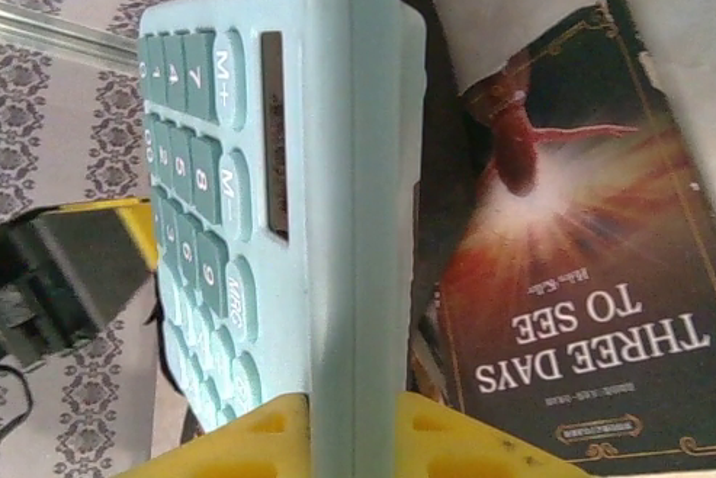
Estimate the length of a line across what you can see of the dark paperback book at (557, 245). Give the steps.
Actual size ≈ 20.7 cm
Edge pixels: (489, 77), (650, 472)
Size in pixels = √((650 - 489)² + (472 - 77)²) = 427 px
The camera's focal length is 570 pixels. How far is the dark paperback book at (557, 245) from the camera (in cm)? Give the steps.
Depth = focal length · actual size / size in pixels = 570 · 20.7 / 427 = 27.6 cm
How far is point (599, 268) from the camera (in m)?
0.256
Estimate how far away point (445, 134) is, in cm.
30.1
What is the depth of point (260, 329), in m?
0.108
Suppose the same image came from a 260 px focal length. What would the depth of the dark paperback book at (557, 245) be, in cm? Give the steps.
Depth = focal length · actual size / size in pixels = 260 · 20.7 / 427 = 12.6 cm
